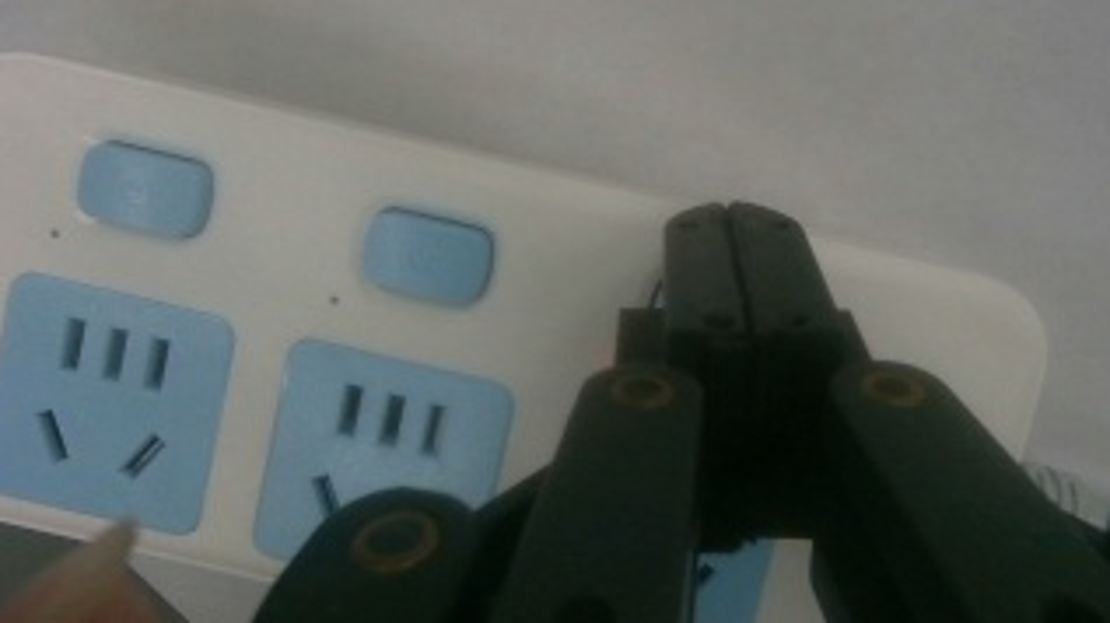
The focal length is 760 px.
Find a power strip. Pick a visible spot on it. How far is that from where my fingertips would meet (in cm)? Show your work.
Where the fingertips would meet: at (717, 257), depth ≈ 11.2 cm
Power strip: at (267, 306), depth ≈ 11.0 cm
Ahead = object depth − fingertip depth = 11.0 − 11.2 = -0.2 cm
Right of the fingertips ≈ -6.5 cm
Down from the fingertips ≈ 0.7 cm
Straight-line distance = √(ahead² + right² + down²) = √((-0.2)² + (-6.5)² + 0.7²) = 6.5 cm
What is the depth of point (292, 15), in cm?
13.6
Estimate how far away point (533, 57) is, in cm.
13.6
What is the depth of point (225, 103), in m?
0.110
